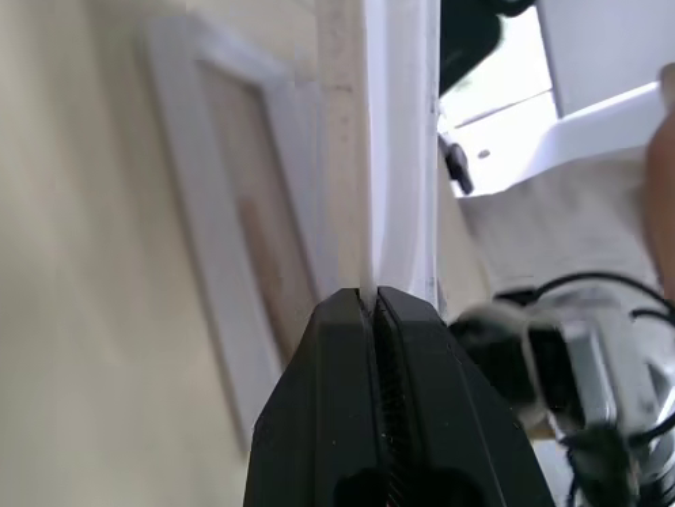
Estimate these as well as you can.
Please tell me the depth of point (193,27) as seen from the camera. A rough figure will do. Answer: Roughly 10 in
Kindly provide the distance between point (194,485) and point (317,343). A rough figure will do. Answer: Roughly 5 in
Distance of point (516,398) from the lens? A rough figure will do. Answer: Roughly 10 in
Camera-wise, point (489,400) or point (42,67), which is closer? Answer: Point (489,400)
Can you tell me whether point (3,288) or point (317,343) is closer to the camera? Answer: Point (317,343)
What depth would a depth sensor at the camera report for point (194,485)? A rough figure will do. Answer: Roughly 7 in
